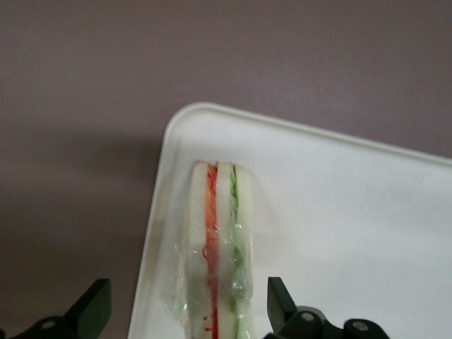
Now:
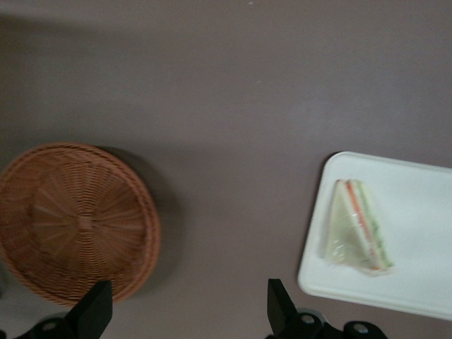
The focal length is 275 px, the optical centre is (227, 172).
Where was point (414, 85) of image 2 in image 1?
out of view
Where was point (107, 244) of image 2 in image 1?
out of view
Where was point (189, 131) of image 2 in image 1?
out of view
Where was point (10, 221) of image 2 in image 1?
out of view
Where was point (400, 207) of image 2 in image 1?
[314, 219]
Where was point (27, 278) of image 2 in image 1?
out of view
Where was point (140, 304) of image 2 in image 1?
out of view
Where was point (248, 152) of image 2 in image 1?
[23, 100]
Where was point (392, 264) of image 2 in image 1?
hidden
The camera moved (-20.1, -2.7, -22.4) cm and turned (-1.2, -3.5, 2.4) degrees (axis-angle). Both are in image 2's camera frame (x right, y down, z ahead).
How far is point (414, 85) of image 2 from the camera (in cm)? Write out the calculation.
In image 1: out of view, so can't triangulate
Estimated depth ≈ 43.7 cm
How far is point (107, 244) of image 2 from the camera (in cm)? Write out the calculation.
In image 1: out of view, so can't triangulate
Estimated depth ≈ 50.2 cm
